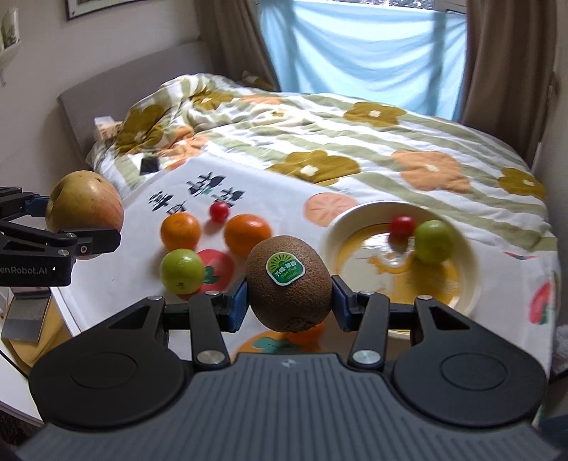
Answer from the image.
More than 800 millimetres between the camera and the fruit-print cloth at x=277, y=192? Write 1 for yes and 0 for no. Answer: 0
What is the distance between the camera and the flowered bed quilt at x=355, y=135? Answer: About 96.4 centimetres
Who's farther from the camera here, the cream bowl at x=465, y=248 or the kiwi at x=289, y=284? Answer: The cream bowl
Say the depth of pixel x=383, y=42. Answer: About 119.9 centimetres
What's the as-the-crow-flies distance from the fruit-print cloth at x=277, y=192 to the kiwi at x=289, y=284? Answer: About 32.3 centimetres
